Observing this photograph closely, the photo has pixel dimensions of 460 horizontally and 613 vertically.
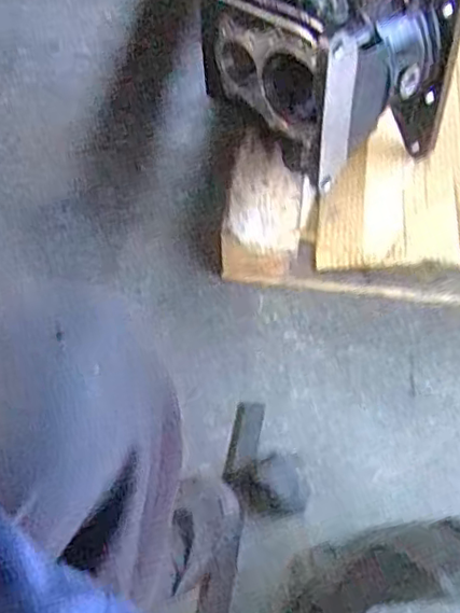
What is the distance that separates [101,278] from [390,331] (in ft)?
1.279

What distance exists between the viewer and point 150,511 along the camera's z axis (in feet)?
2.256

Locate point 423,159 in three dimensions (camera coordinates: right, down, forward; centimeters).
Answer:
(23.0, -17.4, 79.9)

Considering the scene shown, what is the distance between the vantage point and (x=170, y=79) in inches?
39.88

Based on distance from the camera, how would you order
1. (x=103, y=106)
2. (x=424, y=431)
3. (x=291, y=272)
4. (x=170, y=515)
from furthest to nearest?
(x=103, y=106) → (x=291, y=272) → (x=424, y=431) → (x=170, y=515)

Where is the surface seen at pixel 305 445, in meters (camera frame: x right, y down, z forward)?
(0.083, 0.153, 0.760)

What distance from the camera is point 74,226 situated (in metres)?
0.937

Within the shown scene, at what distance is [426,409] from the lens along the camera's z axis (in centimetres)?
79.5

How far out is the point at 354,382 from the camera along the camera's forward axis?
0.804 m

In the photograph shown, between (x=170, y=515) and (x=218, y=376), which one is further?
(x=218, y=376)

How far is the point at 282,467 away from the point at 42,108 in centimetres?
71.7

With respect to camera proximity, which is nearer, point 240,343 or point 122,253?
point 240,343

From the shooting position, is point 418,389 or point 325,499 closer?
point 325,499

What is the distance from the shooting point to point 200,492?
2.325 ft

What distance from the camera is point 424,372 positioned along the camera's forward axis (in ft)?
2.676

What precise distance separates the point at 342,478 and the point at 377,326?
0.197 metres

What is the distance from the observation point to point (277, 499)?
0.726 meters

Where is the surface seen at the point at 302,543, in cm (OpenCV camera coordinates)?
(7.3, 24.2, 70.8)

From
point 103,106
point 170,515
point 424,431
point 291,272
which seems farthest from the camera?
point 103,106

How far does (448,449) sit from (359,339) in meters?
0.159

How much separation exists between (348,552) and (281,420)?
0.152 m

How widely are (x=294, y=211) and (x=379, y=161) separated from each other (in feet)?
0.458

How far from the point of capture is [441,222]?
2.432 feet
